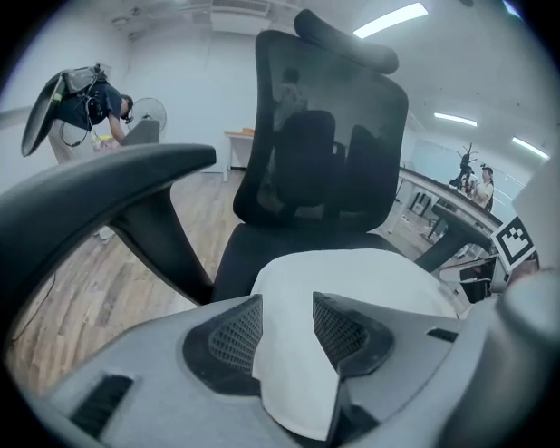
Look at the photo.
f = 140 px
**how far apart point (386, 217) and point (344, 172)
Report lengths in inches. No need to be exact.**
9 inches

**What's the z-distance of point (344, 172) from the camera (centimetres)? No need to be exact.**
32 centimetres

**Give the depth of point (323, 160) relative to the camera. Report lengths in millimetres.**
303 millimetres

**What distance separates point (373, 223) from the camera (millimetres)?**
400 millimetres

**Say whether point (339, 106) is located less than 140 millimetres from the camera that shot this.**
No

